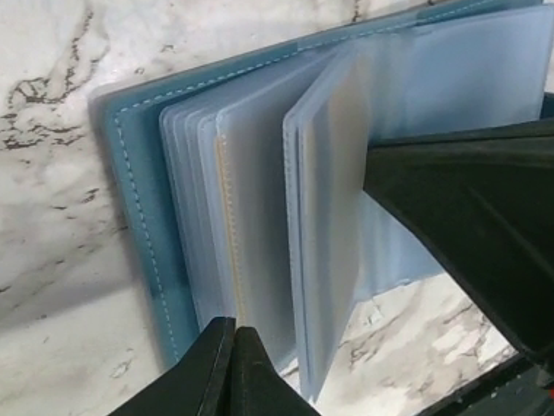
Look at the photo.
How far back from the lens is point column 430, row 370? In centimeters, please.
29.1 cm
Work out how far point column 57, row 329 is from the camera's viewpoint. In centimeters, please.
15.3 cm
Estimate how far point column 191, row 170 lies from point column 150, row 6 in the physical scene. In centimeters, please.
3.8 cm
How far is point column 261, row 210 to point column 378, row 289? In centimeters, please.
8.8 cm
